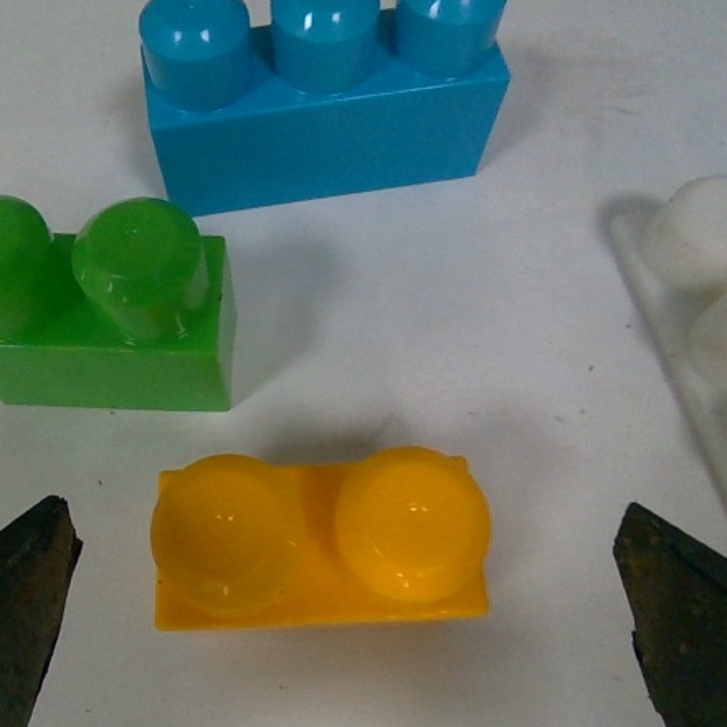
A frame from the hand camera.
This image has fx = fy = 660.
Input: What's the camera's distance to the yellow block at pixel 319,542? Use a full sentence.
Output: From where the picture was taken, the yellow block at pixel 319,542 is about 12.3 centimeters away.
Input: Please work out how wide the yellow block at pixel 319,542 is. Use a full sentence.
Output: A grasp on the yellow block at pixel 319,542 requires a jaw opening of about 3.0 centimeters.
